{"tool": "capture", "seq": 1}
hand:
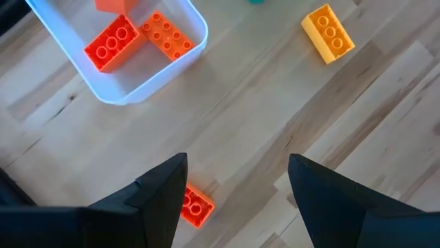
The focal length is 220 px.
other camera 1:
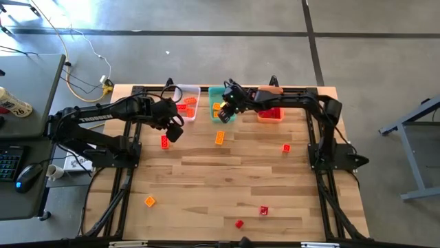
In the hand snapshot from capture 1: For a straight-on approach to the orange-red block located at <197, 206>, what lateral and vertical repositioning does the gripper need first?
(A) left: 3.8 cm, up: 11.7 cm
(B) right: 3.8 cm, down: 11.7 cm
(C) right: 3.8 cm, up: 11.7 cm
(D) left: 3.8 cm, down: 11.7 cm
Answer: D
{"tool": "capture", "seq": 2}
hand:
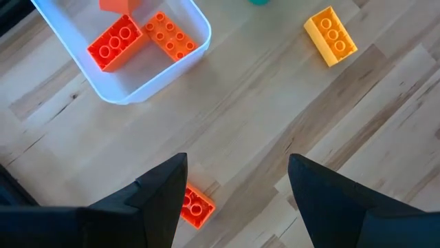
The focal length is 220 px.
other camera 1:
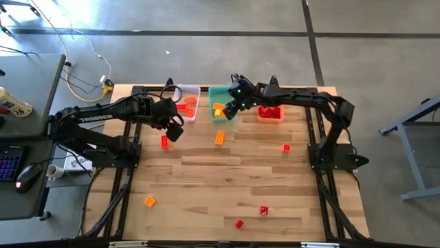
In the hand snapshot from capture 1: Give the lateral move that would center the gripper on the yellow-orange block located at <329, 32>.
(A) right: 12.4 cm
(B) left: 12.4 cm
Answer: A
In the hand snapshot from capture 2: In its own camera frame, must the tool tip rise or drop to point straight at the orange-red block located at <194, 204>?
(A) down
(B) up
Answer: A
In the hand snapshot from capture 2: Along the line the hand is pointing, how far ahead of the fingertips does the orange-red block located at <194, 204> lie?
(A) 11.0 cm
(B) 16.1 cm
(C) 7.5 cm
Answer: A
